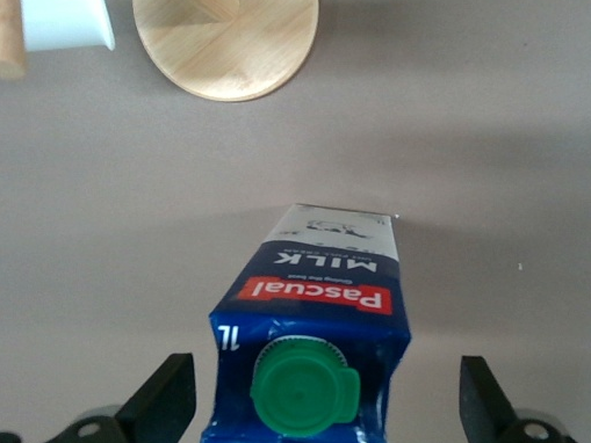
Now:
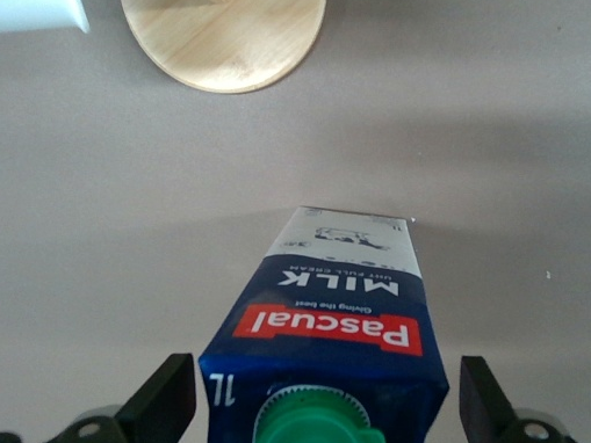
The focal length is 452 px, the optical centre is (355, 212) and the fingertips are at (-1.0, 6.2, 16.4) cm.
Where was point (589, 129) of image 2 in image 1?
[554, 134]
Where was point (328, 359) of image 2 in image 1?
[314, 316]
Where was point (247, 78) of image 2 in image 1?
[247, 88]
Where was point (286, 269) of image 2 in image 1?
[280, 251]
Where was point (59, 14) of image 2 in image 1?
[93, 36]
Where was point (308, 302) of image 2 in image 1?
[299, 275]
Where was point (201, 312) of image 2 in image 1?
[202, 301]
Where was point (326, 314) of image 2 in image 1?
[314, 284]
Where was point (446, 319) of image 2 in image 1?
[427, 307]
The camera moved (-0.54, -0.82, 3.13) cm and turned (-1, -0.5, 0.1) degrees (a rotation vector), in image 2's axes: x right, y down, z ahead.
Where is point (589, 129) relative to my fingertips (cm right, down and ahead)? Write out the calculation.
Same point in image 1: (554, 134)
Lens distortion: small
With the camera's turn undone = (554, 134) rotated by (1, 0.5, -0.1) degrees = (559, 125)
Disparity in x = 559 - 589 = -30 px
Pixels from centre = 559 - 355 = 204 px
Depth = (focal length · move right - pixels from centre · move ahead) / disparity = (452 · (-0.54) - 204 · 3.13) / (-30) = (-244.08 - 638.52) / (-30) = -882.6 / (-30) = 29.4 cm
Right of the camera ≈ 15.4 cm
Down from the camera ≈ -5.5 cm
Offset = (right, down, depth) - fingertips = (15.4, -5.5, 29.4) - (-1.0, 6.2, 16.4) = (16.4, -11.7, 13.0) cm
Is that point where the fingertips would close? no
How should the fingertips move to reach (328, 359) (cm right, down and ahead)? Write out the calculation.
Same point in image 1: (314, 316)
Lens distortion: small
With the camera's turn undone = (314, 316) rotated by (1, 0.5, -0.1) degrees = (318, 308)
Disparity in y = 308 - 359 = -51 px
Pixels from centre = 308 - 212 = 96 px
Depth = (focal length · move down - pixels from centre · move ahead) / disparity = (452 · (-0.82) - 96 · 3.13) / (-51) = (-370.64 - 300.48) / (-51) = -671.12 / (-51) = 13.2 cm
Right of the camera = (x - centre x) · depth / focal length = (328 - 355) · 13.2 / 452 = -0.8 cm
Down from the camera = (y - centre y) · depth / focal length = (359 - 212) · 13.2 / 452 = 4.3 cm
Offset = (right, down, depth) - fingertips = (-0.8, 4.3, 13.2) - (-1.0, 6.2, 16.4) = (0.2, -1.9, -3.2) cm
Is that point where the fingertips would close? no
